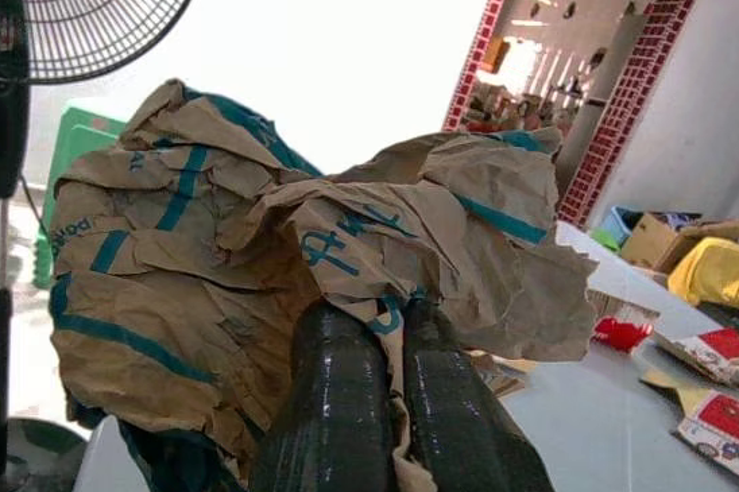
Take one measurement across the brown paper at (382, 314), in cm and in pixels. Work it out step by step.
Real size ≈ 11.7 cm
Edges: (53, 233), (563, 359)
Size in the image = √((563 − 53)² + (359 − 233)²) = 525 px
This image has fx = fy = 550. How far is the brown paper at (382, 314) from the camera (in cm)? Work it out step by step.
Distance from the camera = focal length × real size ÷ size in the image = 550 × 11.7 ÷ 525 = 12.3 cm
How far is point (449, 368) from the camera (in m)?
0.075
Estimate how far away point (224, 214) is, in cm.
12.7
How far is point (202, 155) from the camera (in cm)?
13.1
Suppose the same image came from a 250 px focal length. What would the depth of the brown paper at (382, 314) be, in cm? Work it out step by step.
Distance from the camera = focal length × real size ÷ size in the image = 250 × 11.7 ÷ 525 = 5.6 cm
